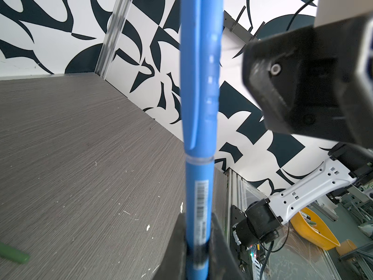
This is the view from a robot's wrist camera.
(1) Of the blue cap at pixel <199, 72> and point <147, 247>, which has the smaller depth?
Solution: blue cap at pixel <199, 72>
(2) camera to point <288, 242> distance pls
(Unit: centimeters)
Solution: 60.5
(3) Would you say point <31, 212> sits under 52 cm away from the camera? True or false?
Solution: True.
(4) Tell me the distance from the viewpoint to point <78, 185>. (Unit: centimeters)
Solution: 34.5
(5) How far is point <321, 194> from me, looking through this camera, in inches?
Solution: 14.0
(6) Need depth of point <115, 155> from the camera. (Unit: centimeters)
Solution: 44.7
